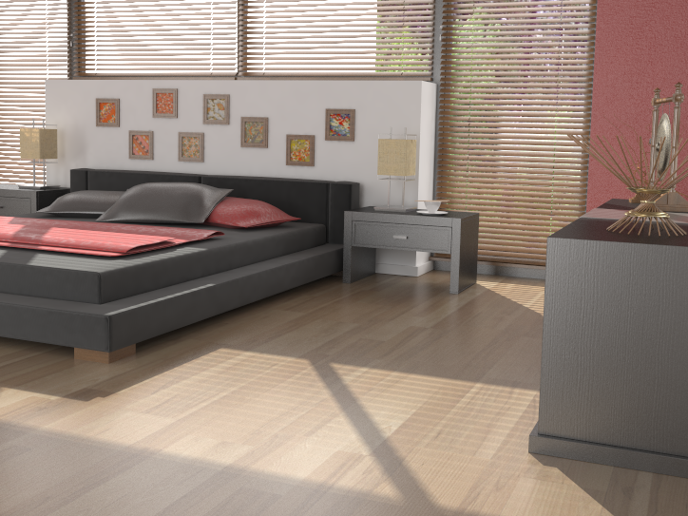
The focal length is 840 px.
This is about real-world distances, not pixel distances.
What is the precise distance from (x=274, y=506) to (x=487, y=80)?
12.2 ft

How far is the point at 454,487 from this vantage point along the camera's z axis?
213 cm

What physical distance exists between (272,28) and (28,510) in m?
4.31

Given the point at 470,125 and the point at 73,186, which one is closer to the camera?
the point at 470,125

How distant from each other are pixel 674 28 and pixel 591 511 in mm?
3382

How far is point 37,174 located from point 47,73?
31.1 inches

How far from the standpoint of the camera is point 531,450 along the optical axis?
2.36 m

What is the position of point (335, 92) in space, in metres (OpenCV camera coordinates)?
(-0.05, -1.04, 5.28)

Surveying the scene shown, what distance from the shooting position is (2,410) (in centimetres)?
265

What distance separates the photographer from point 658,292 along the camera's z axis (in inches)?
86.2

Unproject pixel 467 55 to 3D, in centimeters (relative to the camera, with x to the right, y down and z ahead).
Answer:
(77, -127, 521)

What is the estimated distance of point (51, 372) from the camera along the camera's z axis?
3055 millimetres

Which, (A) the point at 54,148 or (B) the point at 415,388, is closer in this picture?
(B) the point at 415,388

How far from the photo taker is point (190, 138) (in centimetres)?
575

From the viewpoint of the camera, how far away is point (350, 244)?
489 centimetres

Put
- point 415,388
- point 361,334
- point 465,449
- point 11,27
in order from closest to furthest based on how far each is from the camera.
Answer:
point 465,449, point 415,388, point 361,334, point 11,27

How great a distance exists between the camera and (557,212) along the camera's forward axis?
5106 millimetres

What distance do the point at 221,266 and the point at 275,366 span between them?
3.47 feet

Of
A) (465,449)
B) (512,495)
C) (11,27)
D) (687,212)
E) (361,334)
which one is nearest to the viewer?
(512,495)

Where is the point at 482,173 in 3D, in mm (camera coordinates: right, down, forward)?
(872, -533, 5269)

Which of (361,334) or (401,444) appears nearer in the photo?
(401,444)

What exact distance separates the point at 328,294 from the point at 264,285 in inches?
20.7

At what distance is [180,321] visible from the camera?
3.53 metres
